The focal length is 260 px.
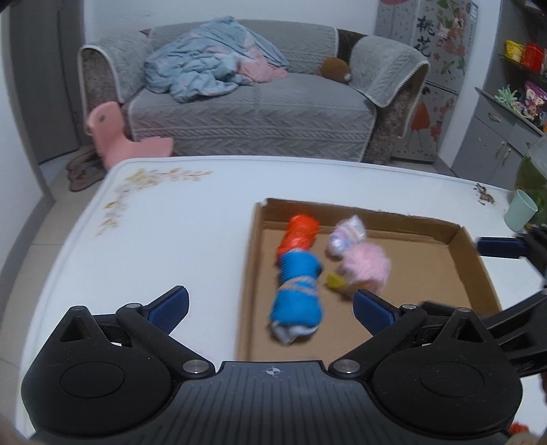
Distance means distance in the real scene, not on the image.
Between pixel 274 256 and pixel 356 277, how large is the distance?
105 millimetres

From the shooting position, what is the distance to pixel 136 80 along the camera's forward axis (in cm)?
97.3

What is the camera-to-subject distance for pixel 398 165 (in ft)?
4.78

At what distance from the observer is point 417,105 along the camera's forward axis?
1204 mm

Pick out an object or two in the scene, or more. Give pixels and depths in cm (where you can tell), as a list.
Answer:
- cabinet (499,137)
- shallow cardboard box (472,270): 27.1 cm
- pink fluffy ball (368,267): 24.9 cm
- grey sofa (253,99): 100.1 cm
- green cup (521,211)
- glass tank (533,168)

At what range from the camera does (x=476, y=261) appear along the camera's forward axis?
26.8 centimetres

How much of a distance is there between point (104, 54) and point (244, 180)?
0.99m

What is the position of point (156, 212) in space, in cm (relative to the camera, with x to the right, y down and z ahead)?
(-17.6, -2.9, 35.7)

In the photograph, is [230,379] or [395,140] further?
[395,140]

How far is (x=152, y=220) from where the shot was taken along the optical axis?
1.133 ft

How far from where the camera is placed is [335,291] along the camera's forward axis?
10.98 inches

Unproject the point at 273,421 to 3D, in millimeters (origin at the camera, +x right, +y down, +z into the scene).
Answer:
(0, 36, 39)

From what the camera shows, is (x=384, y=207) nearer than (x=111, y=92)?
Yes

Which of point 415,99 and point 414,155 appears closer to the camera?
point 415,99

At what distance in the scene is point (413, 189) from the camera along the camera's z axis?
46.1 cm

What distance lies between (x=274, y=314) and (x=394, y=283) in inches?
6.67

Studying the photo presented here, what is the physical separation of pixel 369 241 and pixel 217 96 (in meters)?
0.95

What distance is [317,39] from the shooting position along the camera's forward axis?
47.81 inches
